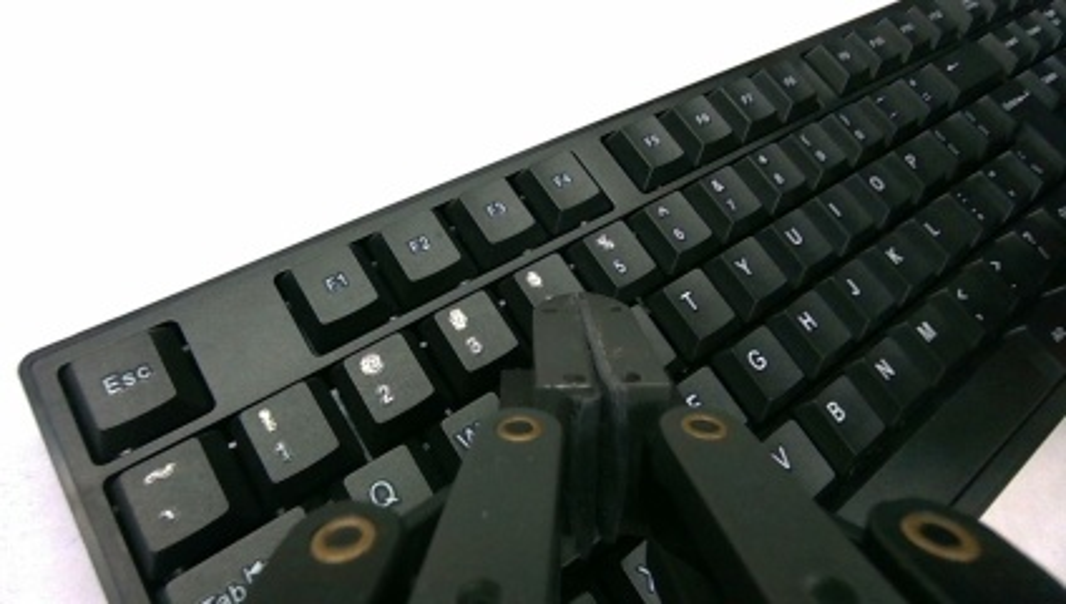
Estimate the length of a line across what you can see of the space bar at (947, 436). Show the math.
True size ~ 1.5 cm
Edge pixels: (930, 419), (978, 466)
Apparent size = sqrt((978 - 930)**2 + (466 - 419)**2) = 67 px
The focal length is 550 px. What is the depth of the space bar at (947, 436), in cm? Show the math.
Depth = focal length * true size / apparent size = 550 * 1.5 / 67 = 12.3 cm
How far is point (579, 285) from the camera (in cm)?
11.8
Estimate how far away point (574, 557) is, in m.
0.09
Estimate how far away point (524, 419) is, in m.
0.07
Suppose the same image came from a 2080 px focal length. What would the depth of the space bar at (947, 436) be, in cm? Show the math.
Depth = focal length * true size / apparent size = 2080 * 1.5 / 67 = 46.6 cm
